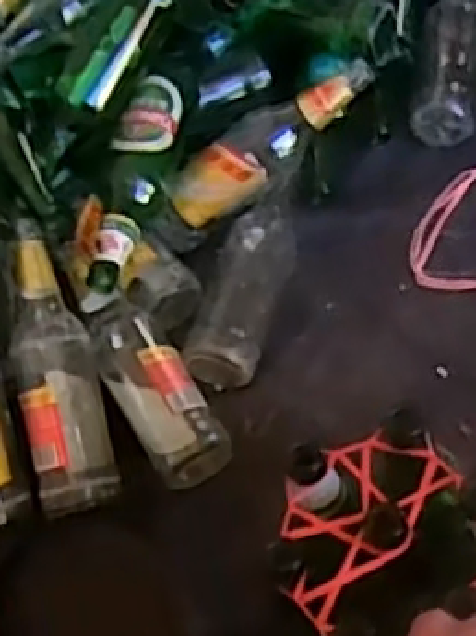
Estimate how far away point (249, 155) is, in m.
0.96
